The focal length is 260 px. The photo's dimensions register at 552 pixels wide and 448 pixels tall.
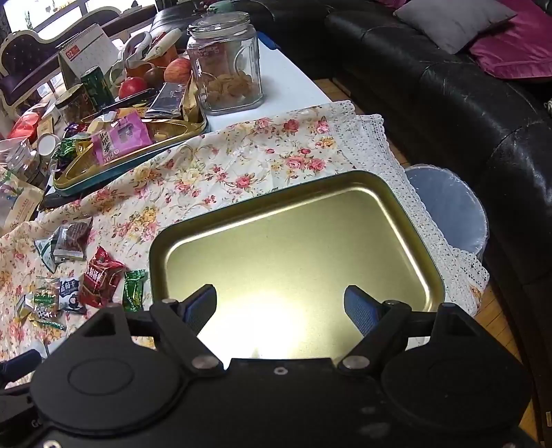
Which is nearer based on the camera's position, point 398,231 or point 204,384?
point 204,384

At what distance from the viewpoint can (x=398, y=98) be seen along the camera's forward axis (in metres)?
0.614

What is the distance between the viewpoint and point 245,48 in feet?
1.138

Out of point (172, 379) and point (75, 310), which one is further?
point (75, 310)

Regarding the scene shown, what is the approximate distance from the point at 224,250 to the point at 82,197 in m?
0.275

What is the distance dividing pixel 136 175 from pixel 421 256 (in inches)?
15.55

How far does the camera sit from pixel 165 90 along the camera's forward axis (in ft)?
1.310

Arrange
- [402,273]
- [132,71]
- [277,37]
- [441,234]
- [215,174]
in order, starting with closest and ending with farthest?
[402,273] → [441,234] → [215,174] → [132,71] → [277,37]

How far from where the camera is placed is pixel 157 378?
0.150ft

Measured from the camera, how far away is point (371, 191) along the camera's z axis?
32.9 centimetres

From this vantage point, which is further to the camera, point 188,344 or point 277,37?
point 277,37

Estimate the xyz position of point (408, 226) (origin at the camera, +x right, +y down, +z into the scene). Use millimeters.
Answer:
(150, 1, 283)

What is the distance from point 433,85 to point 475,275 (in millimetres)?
450

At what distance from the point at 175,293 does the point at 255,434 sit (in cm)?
26.7

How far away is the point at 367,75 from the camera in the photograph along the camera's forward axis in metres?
0.702

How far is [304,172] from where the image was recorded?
0.356m

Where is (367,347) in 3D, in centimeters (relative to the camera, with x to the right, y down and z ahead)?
(2.3, 3.3, 6.2)

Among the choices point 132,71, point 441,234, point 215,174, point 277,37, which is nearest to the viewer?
point 441,234

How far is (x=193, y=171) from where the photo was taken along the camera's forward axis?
14.37 inches

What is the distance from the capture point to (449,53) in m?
0.513

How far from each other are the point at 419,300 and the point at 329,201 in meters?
0.168

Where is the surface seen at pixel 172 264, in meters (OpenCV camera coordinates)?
(-0.134, 0.047, 0.290)

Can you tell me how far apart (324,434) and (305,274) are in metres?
0.247
